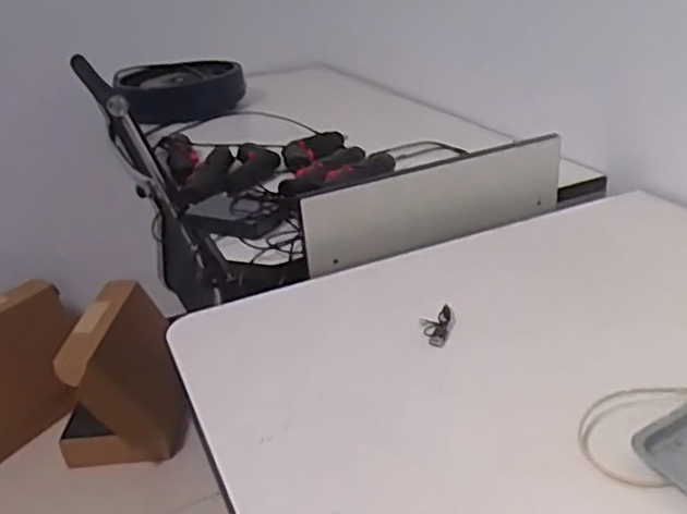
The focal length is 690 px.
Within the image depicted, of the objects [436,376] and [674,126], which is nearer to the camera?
[436,376]

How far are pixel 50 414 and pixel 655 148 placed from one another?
1.381 meters

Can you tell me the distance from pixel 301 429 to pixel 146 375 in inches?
40.02

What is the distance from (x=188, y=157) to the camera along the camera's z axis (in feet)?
3.822

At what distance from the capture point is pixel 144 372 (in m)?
1.515

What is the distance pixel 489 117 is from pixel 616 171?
0.766 m

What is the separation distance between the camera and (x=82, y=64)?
121.2 cm

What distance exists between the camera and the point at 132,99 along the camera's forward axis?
1.241 meters

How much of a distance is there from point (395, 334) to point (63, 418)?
116.8 centimetres

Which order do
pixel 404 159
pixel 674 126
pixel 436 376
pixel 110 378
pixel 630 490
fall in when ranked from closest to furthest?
pixel 630 490 < pixel 436 376 < pixel 674 126 < pixel 404 159 < pixel 110 378

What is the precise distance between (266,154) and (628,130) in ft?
1.829

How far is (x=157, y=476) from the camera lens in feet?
4.796

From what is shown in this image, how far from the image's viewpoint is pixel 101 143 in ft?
5.206

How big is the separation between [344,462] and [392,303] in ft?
0.736

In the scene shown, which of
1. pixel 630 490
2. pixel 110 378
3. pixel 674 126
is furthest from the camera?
pixel 110 378

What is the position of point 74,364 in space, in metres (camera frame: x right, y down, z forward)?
(-0.547, 0.218, 1.400)

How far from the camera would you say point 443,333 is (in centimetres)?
68.5

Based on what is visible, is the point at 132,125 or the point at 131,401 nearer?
the point at 132,125

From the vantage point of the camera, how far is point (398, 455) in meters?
0.555

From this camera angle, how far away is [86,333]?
56.00 inches

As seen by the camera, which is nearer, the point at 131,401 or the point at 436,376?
the point at 436,376

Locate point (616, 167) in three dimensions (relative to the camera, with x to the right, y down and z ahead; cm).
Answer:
(41.4, -13.6, 104.3)

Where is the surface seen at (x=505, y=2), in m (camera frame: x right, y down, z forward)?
(0.394, -0.620, 1.677)
